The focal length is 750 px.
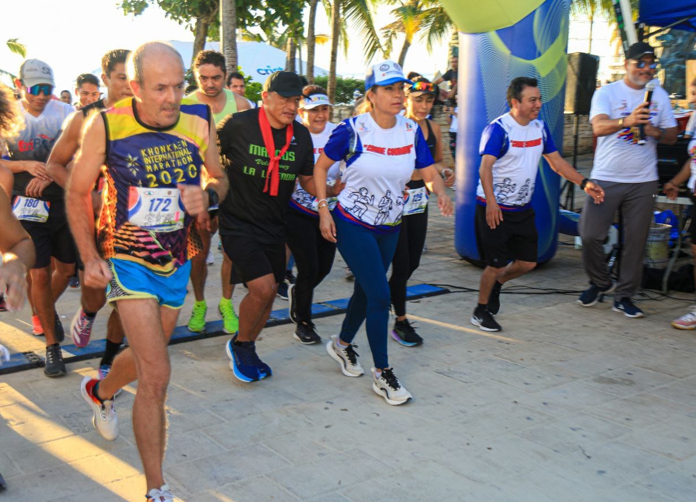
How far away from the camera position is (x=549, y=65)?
8.00 meters

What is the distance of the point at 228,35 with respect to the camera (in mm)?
13175

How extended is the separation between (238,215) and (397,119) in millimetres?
1207

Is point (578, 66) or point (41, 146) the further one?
point (578, 66)

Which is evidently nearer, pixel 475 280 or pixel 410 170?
pixel 410 170

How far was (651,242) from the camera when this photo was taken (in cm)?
768

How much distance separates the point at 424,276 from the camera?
8216mm

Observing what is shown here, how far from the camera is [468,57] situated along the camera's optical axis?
824 centimetres

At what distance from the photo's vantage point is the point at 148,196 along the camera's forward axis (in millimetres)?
3317

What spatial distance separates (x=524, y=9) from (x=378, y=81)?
12.3 ft

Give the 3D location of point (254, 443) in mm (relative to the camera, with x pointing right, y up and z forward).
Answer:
(-497, -1020, 3990)

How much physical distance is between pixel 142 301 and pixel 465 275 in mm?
5406

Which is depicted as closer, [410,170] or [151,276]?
[151,276]

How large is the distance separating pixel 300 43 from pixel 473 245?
25197mm

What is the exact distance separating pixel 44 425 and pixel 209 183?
169 centimetres

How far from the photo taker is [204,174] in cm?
392

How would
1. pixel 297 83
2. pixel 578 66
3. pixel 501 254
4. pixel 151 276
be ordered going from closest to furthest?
pixel 151 276 < pixel 297 83 < pixel 501 254 < pixel 578 66

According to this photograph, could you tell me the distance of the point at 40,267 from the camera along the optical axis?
512 cm

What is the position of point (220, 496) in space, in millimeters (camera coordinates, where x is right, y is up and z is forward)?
(-580, -1112, 3419)

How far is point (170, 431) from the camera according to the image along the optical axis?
13.5 feet

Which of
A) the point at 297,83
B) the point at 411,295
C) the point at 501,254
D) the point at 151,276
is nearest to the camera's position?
the point at 151,276

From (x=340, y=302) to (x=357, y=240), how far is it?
93.4 inches

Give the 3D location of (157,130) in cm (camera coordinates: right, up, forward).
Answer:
(-85, 54, 335)
